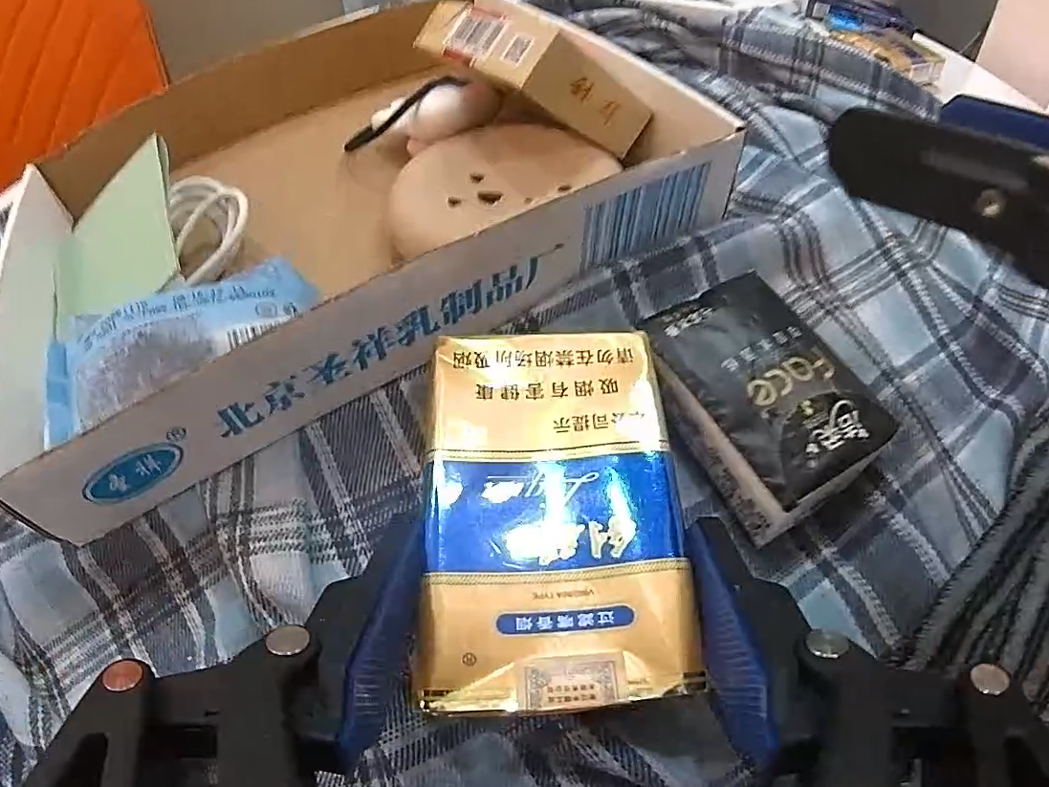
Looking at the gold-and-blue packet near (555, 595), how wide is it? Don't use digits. Five centimetres
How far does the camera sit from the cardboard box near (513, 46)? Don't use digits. Seventeen centimetres
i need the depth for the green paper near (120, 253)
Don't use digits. Sixteen centimetres
